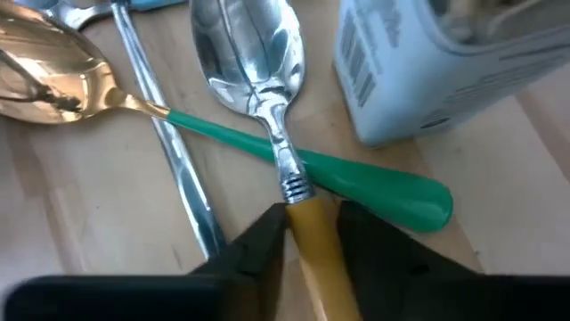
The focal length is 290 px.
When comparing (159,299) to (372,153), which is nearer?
(159,299)

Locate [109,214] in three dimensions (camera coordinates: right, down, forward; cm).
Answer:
(-6.1, 1.8, 9.9)

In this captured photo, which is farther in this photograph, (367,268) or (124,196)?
(124,196)

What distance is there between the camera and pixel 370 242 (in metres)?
0.076

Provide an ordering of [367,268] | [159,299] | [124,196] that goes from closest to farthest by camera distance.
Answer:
[159,299], [367,268], [124,196]

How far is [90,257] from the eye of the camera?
98 mm

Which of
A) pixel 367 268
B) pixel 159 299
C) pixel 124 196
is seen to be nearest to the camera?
pixel 159 299

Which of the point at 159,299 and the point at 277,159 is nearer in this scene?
the point at 159,299

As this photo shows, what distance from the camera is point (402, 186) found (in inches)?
3.53

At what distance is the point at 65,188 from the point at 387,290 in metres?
0.109

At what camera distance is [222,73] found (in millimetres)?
99

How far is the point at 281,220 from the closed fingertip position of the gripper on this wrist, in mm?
24

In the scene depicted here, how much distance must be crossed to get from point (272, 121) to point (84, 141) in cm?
6.8

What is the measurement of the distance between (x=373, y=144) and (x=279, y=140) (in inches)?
1.21

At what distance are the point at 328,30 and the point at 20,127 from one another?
0.379 feet

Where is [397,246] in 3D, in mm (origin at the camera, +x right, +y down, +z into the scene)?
(27, 20, 70)

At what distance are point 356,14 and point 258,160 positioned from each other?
0.053 meters

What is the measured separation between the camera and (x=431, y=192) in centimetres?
8.9

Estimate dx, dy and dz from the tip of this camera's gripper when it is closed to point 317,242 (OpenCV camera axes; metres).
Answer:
(-0.001, 0.005, -0.020)

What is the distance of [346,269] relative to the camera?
0.095 metres

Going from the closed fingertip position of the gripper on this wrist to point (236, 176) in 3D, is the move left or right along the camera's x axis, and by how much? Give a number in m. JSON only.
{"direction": "left", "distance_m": 0.027}

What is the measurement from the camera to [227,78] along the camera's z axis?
99 mm

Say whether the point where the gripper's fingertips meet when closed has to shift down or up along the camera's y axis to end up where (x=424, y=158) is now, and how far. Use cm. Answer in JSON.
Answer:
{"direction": "up", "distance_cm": 2.1}

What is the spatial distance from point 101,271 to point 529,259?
0.141 metres

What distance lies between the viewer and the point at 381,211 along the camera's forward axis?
0.300ft

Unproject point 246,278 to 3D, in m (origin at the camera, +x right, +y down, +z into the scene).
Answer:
(-0.008, 0.022, 0.054)

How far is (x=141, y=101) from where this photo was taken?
10.0 centimetres
